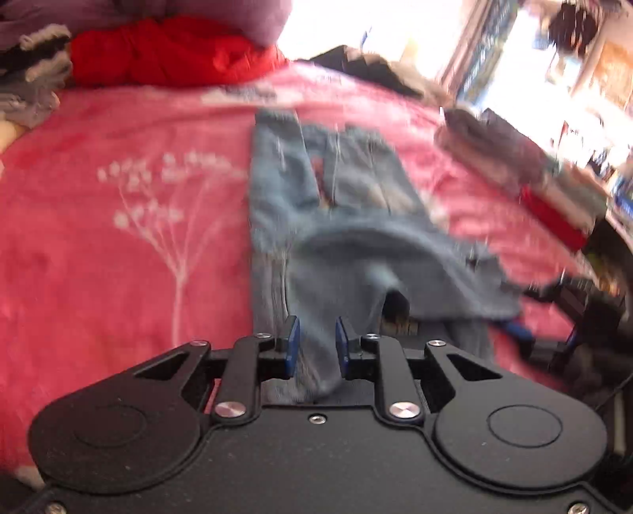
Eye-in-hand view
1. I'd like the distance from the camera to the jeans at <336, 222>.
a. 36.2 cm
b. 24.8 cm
b
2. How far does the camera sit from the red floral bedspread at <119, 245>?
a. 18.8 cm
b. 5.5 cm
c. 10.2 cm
a
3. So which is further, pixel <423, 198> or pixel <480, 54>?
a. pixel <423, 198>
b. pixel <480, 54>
b
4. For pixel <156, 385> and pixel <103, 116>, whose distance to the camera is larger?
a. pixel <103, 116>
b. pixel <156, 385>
a
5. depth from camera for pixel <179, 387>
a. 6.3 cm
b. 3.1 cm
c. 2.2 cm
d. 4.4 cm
a
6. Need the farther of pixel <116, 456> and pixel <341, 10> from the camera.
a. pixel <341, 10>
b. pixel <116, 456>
a
